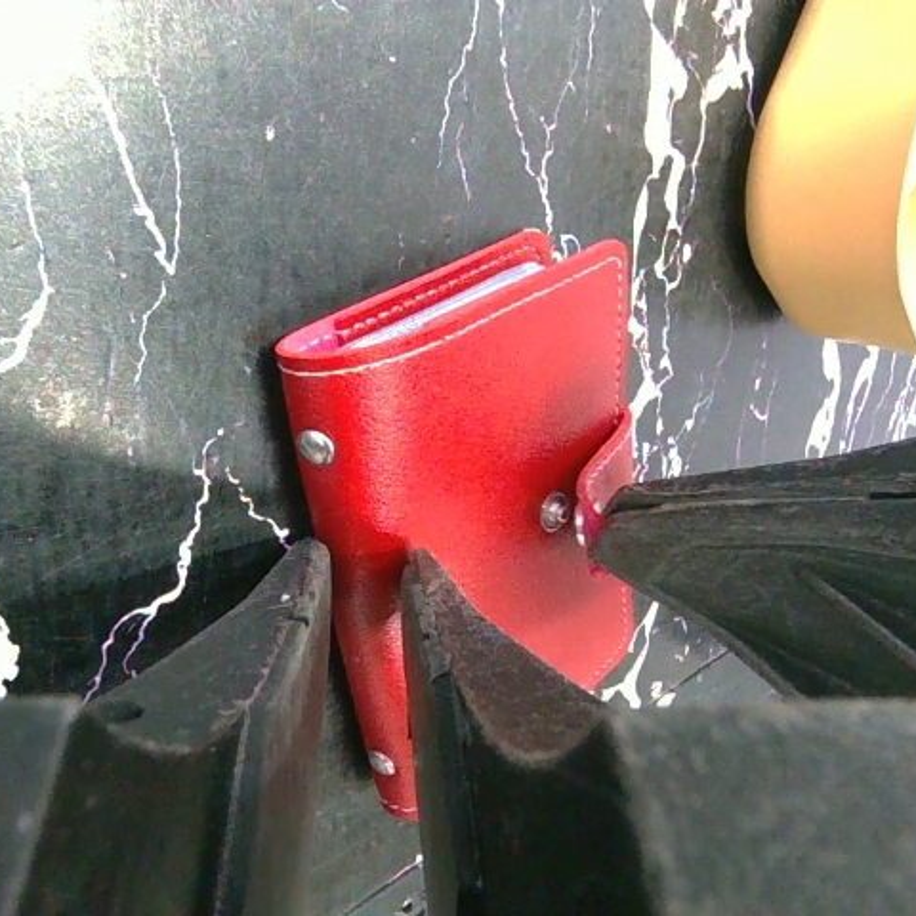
From the fingertips, the distance to the red card holder at 458,418 comes to 3.2cm.
